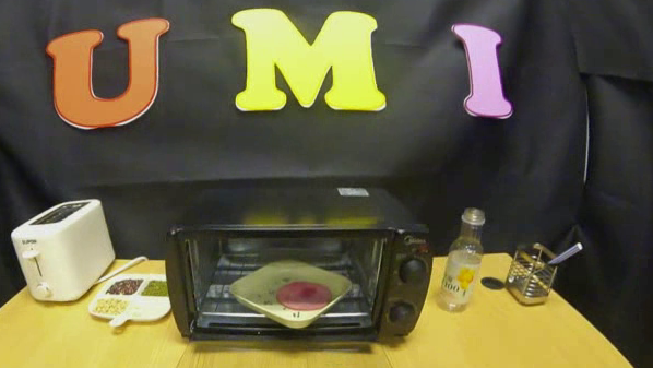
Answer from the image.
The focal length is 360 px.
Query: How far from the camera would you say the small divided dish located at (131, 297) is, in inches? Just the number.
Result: 18.9
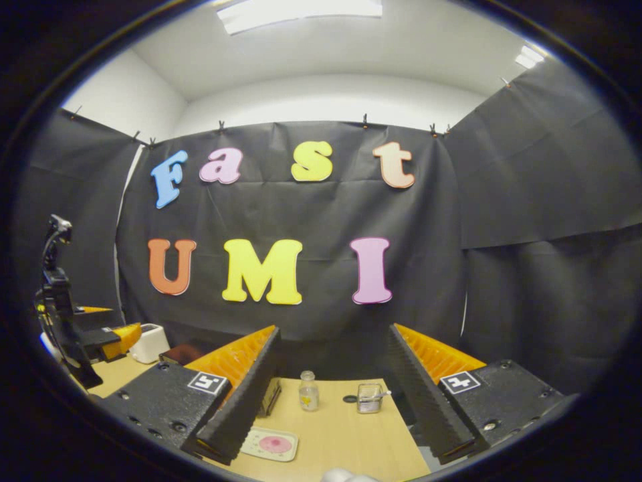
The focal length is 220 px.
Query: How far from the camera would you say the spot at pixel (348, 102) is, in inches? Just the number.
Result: 44.7
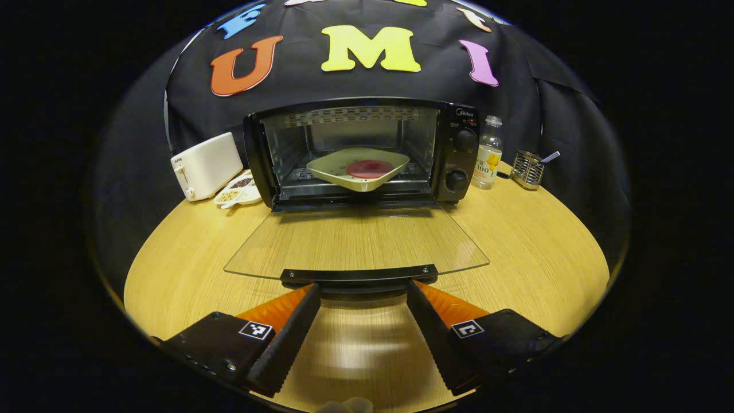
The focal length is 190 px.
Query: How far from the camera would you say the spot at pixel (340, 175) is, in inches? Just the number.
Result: 11.0
